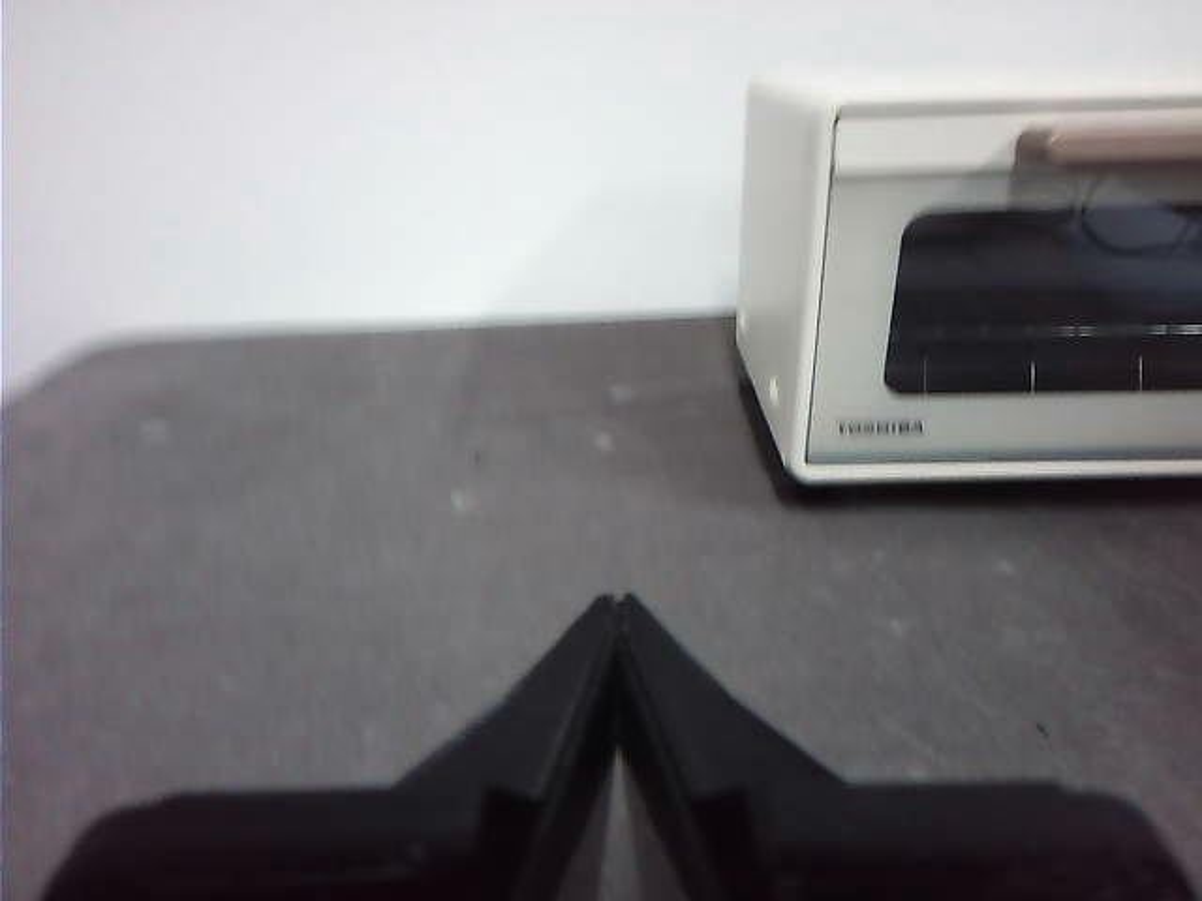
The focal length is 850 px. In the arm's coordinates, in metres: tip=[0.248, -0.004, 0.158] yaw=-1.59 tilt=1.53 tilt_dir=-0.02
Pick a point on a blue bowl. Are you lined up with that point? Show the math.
Blue bowl: at (1144, 229)
Where the gripper would land if lowered straight down: below the picture
Offset right in the picture: about 0.225 m
Offset up in the picture: about 0.269 m
Picture right, in the arm's axes = (cos(yaw), sin(yaw)) = (cos(-1.59), sin(-1.59)) = (-0.019, -1.000)
Picture up, in the arm's axes = (-sin(yaw), cos(yaw)) = (1.000, -0.019)
Move = offset right * picture right + offset up * picture up = 0.225 * (-0.019, -1.000) + 0.269 * (1.000, -0.019) = (0.265, -0.230) m
New position = tip + move = (0.248, -0.004) + (0.265, -0.230) = (0.513, -0.234) m
Length of the move = sqrt(0.265^2 + (-0.230)^2) = 0.351 m
Lined up (within 0.02 m)? 0.351 >= 0.02, so no
